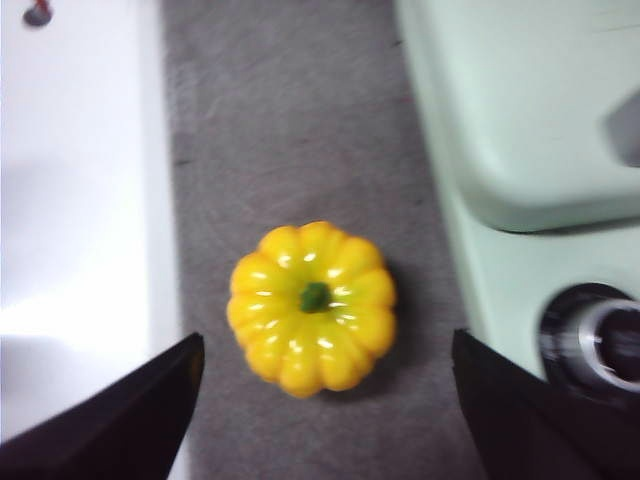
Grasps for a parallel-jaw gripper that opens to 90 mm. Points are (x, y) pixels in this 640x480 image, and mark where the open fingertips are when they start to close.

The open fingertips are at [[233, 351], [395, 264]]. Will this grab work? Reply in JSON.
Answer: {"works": true}

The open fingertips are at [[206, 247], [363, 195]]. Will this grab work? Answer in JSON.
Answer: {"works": false, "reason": "slips"}

